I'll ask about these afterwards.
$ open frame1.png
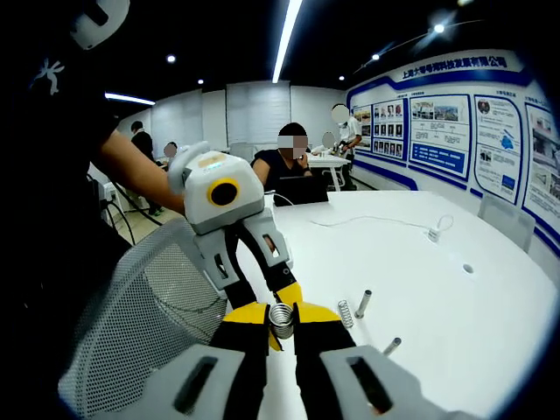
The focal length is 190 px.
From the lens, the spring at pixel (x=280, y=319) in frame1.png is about 104 mm away.
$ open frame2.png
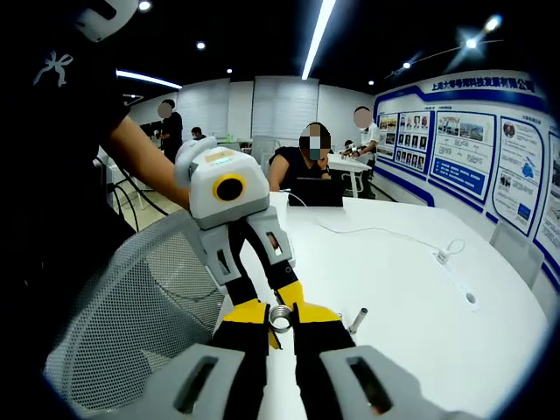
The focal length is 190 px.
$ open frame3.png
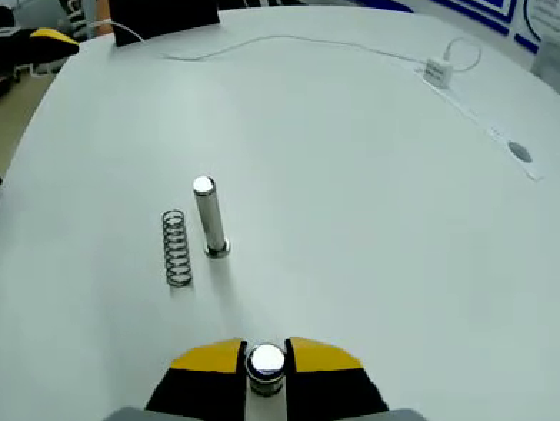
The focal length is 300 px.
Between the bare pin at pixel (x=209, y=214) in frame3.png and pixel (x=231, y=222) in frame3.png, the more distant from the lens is pixel (x=231, y=222) in frame3.png.
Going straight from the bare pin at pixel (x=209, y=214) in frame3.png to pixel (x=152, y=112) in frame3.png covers 207 mm.
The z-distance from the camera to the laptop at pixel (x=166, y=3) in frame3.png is 453 mm.
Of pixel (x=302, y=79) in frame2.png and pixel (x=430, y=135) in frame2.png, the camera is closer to pixel (x=430, y=135) in frame2.png.
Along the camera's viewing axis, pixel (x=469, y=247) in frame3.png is 197 mm out.
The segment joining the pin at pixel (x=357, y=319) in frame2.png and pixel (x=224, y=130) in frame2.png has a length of 5007 mm.
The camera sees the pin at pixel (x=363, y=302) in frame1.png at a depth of 239 mm.
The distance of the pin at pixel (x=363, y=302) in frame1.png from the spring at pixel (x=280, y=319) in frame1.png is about 195 mm.
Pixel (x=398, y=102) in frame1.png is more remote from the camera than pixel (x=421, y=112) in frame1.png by 424 mm.
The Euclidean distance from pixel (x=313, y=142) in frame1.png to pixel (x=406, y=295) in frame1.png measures 4778 mm.
